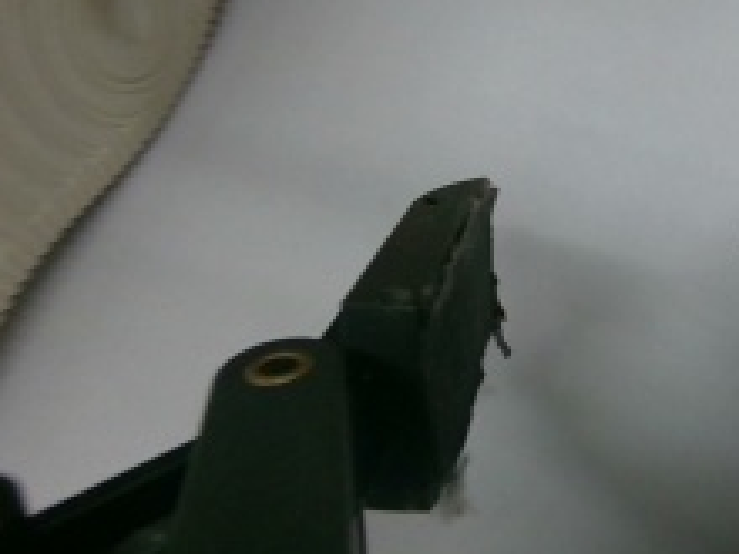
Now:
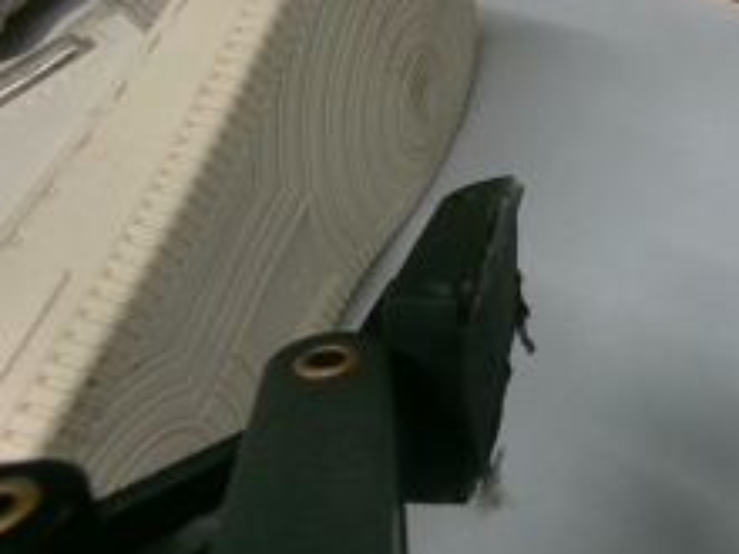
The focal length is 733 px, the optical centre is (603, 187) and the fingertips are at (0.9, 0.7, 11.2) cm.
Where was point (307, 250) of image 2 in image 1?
out of view
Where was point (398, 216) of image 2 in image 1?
[105, 168]
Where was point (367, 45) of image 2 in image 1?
out of view
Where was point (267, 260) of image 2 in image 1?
out of view
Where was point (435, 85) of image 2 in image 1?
out of view
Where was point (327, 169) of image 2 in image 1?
out of view
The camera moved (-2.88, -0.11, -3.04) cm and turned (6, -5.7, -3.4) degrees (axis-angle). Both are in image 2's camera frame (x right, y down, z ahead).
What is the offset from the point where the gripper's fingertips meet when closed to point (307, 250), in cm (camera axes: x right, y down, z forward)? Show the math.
Same point in image 1: out of view, so can't triangulate
Depth by eye ≈ 13.5 cm
Right of the camera = (x - centre x) × depth / focal length = (307 - 603) × 13.5 / 733 = -5.5 cm
Down from the camera = (y - centre y) × depth / focal length = (250 - 187) × 13.5 / 733 = 1.2 cm
Offset = (right, down, depth) - fingertips = (-5.5, 1.2, 13.5) - (0.9, 0.7, 11.2) = (-6.4, 0.5, 2.3) cm
Between the fingers? no
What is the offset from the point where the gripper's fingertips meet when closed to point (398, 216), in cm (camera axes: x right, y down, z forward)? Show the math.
Same point in image 1: (105, 168)
Lens distortion: small
Without the rotation = (105, 168) rotated by (-6, 5.7, 3.4) degrees = (204, 218)
Disparity in x = 204 - 398 = -194 px
Pixels from centre = 204 - 603 = -399 px
Depth = (focal length × move right - pixels from centre × move ahead) / disparity = (733 × (-2.88) - (-399) × (-3.04)) / (-194) = (-2111.04 - 1212.96) / (-194) = -3324 / (-194) = 17.1 cm
Right of the camera = (x - centre x) × depth / focal length = (398 - 603) × 17.1 / 733 = -4.8 cm
Down from the camera = (y - centre y) × depth / focal length = (216 - 187) × 17.1 / 733 = 0.7 cm
Offset = (right, down, depth) - fingertips = (-4.8, 0.7, 17.1) - (0.9, 0.7, 11.2) = (-5.7, 0.0, 5.9) cm
Between the fingers? no
